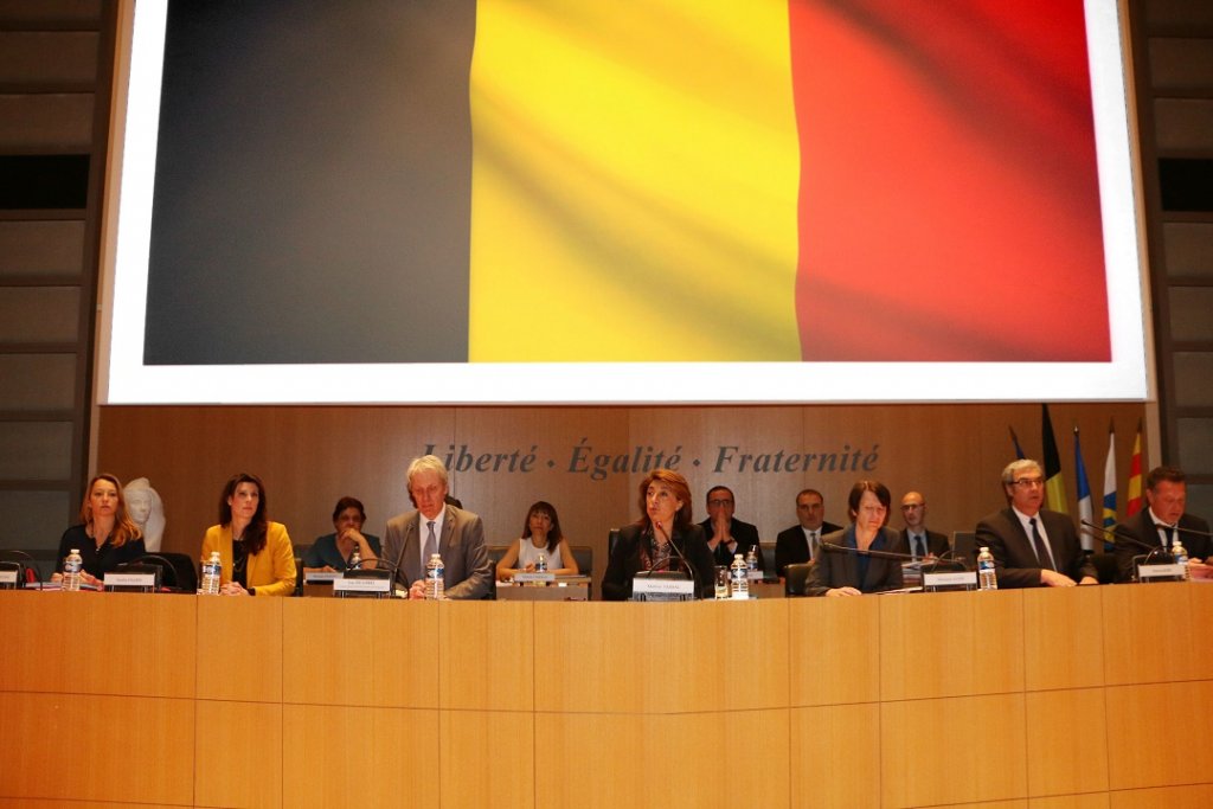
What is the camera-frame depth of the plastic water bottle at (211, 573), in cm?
372.7
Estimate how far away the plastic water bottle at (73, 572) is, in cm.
387.7
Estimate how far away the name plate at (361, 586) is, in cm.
349.0
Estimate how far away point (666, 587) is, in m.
3.348
